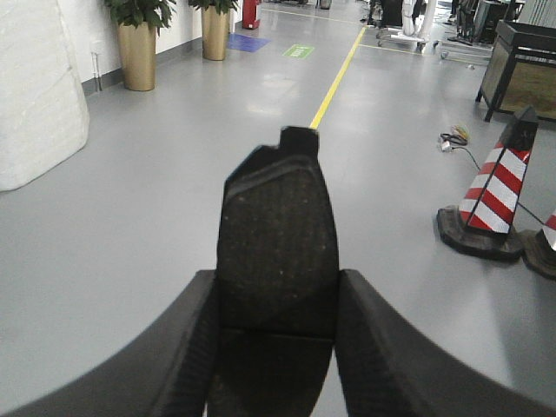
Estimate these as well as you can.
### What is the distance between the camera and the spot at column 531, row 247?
About 205.3 centimeters.

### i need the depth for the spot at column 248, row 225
About 12.3 centimeters.

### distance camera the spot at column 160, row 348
About 8.5 centimeters.

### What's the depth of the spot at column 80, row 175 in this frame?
About 223.9 centimeters.

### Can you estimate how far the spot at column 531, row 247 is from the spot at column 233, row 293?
About 228.9 centimeters.

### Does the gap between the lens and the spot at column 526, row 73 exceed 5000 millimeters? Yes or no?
No.

